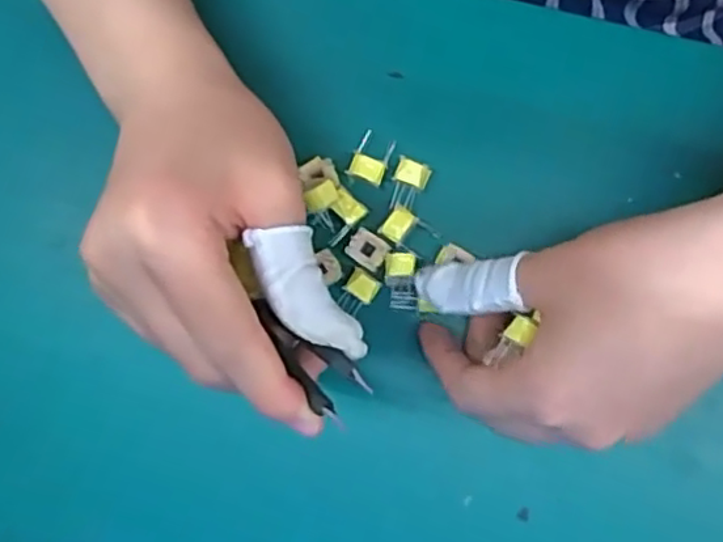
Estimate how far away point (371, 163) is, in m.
0.331
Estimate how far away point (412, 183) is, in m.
0.322
